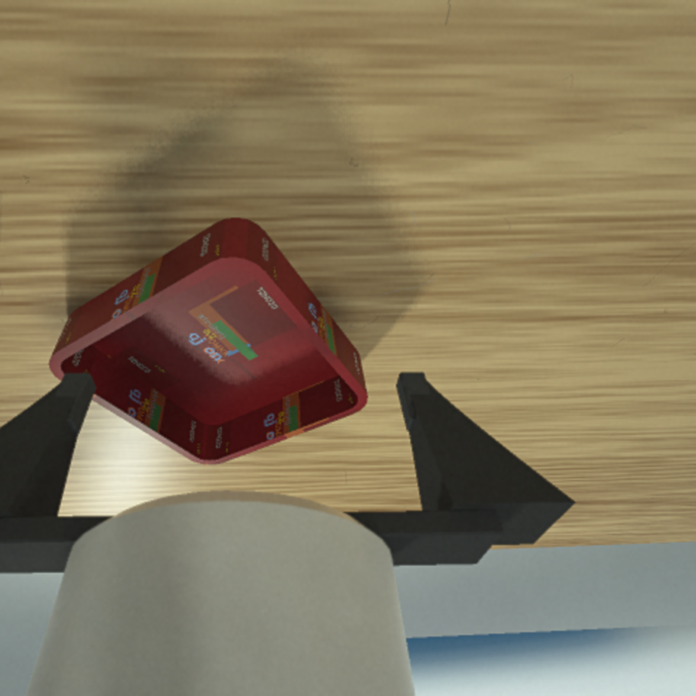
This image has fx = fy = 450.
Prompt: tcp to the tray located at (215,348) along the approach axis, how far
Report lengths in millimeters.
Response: 99 mm

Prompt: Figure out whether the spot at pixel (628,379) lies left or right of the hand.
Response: right

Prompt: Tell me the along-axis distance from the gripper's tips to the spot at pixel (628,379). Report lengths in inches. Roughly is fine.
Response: 4 in

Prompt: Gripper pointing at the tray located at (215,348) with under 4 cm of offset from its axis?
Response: no

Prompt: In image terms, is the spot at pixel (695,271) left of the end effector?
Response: no

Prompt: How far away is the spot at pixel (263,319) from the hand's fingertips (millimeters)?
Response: 116 mm

